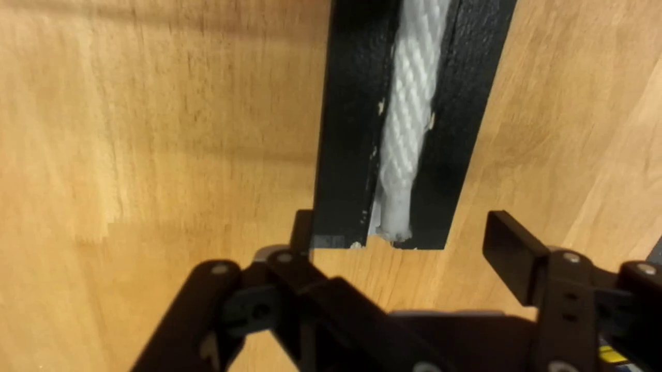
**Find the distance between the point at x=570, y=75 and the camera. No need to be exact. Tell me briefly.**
Around 0.21 m.

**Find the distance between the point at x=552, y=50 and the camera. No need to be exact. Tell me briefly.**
Around 0.21 m.

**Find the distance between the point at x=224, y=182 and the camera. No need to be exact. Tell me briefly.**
Around 0.23 m.

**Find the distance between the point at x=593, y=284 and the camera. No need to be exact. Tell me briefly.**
Around 0.11 m.

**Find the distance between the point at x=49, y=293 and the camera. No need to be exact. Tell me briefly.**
Around 0.26 m.

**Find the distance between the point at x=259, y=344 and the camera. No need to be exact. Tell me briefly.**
Around 0.30 m.

